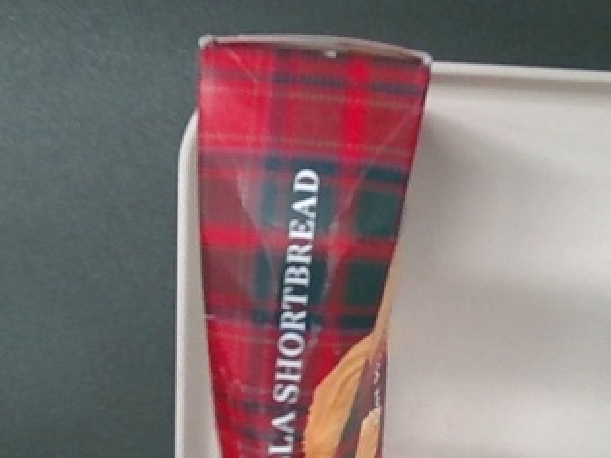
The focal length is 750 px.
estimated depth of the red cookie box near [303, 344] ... 13 cm.
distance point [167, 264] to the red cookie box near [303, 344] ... 12 cm.
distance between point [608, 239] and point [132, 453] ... 17 cm.
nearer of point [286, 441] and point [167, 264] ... Point [286, 441].
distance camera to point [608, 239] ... 23 cm.
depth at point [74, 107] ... 24 cm.
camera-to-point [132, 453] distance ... 24 cm.
